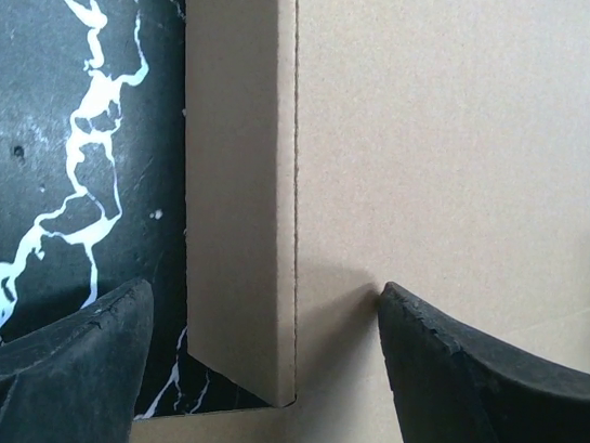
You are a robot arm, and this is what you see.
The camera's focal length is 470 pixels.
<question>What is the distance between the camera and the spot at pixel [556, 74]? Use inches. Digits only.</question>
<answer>9</answer>
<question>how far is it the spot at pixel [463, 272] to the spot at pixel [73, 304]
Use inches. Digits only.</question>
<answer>6</answer>
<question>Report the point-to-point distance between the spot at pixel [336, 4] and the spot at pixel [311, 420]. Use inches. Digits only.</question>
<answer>5</answer>
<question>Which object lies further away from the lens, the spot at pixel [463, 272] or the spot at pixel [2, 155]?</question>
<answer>spot at pixel [463, 272]</answer>
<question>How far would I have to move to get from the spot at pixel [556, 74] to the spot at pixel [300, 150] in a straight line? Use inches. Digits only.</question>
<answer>6</answer>
